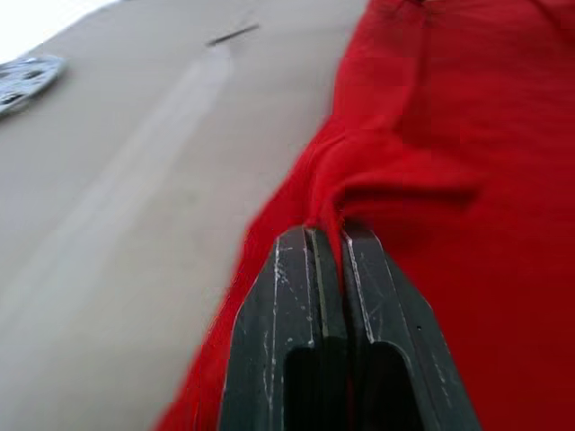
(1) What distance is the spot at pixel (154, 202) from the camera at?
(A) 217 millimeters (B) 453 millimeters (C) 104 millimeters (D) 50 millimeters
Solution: (A)
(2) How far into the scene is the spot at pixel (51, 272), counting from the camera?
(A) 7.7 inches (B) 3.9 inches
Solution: (A)
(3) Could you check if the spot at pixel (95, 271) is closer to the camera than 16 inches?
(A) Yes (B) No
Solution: (A)
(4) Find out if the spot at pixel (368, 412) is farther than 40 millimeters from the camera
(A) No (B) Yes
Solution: (B)
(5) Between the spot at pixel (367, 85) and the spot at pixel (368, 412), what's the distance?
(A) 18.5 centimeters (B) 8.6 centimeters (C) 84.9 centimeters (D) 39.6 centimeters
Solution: (A)
